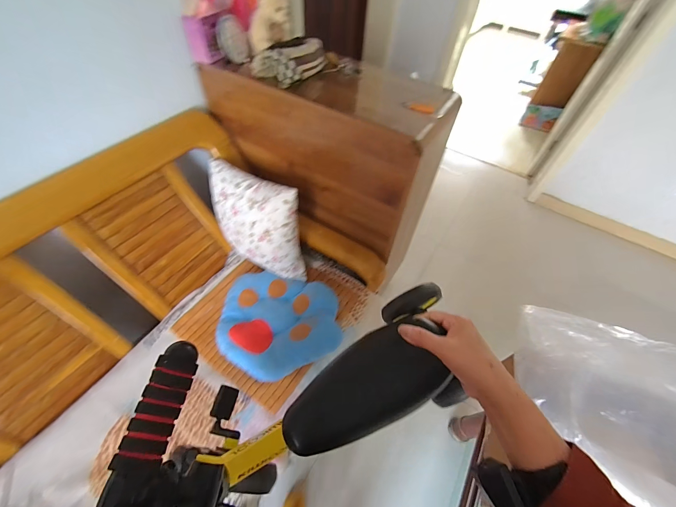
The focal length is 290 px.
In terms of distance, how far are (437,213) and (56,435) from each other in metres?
1.888

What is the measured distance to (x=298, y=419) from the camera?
0.344 m

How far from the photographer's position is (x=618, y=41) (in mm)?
1685

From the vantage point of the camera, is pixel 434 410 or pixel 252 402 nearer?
pixel 252 402

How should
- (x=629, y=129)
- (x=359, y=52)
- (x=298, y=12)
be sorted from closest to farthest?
(x=298, y=12)
(x=629, y=129)
(x=359, y=52)

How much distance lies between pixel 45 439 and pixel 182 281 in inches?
20.20

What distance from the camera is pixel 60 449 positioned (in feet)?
2.537

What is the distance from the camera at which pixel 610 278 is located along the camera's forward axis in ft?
6.255

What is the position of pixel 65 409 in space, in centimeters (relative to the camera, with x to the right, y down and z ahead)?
(-74.6, 42.6, 80.8)

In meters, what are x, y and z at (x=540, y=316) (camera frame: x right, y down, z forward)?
(0.541, 0.169, 0.787)

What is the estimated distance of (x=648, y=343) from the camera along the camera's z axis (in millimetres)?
716

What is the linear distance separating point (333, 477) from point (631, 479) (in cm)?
85.2

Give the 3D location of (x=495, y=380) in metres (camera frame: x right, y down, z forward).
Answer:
(0.168, 0.135, 0.314)

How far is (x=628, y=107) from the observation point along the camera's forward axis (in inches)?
61.66

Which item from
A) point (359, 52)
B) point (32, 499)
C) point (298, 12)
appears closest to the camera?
point (32, 499)

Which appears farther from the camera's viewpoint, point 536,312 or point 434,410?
point 434,410

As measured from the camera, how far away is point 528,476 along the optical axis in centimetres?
28.4

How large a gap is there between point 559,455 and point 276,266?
847 mm

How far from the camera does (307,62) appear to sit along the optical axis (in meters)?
0.843

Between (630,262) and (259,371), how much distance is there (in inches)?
87.77

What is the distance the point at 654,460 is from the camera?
2.028 ft

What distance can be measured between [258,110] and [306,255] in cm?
51.4

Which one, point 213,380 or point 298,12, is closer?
point 213,380
